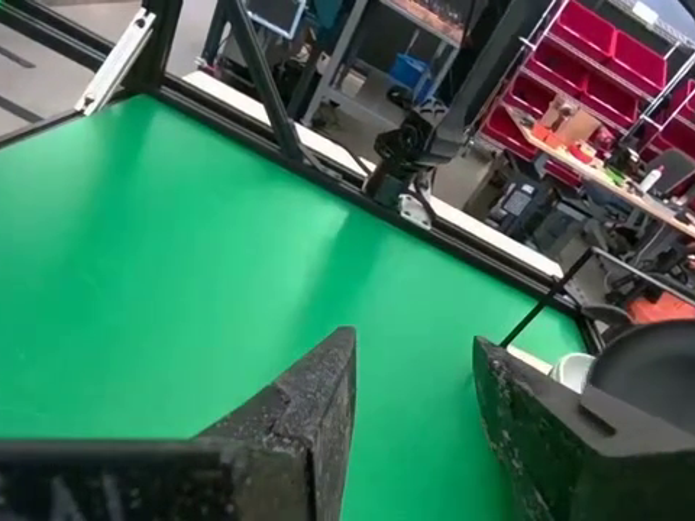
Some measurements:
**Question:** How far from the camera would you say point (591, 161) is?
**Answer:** 2778 mm

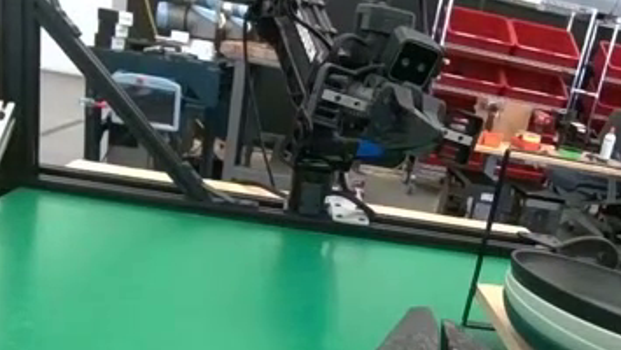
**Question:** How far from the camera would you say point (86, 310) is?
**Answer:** 440 mm

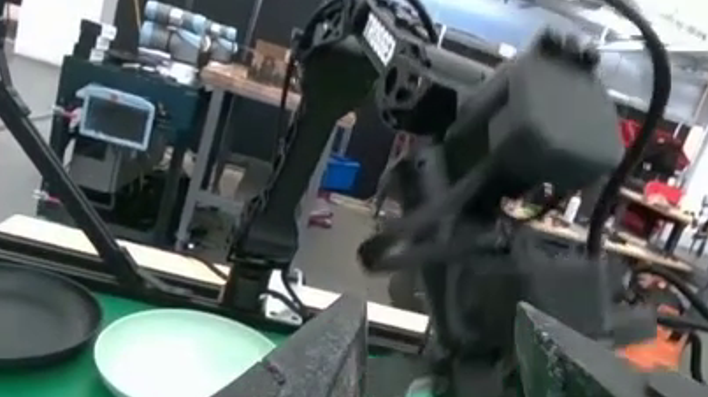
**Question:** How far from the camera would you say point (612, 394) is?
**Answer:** 66 mm

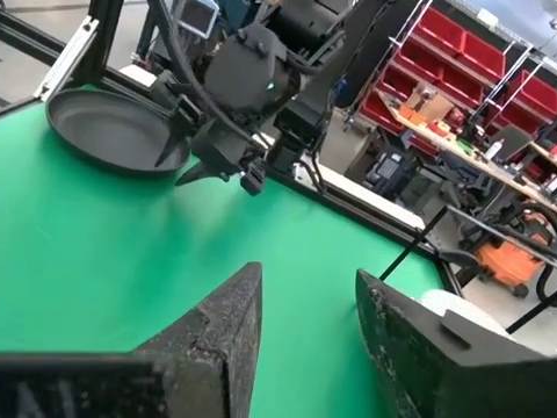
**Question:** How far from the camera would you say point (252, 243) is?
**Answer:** 478 mm

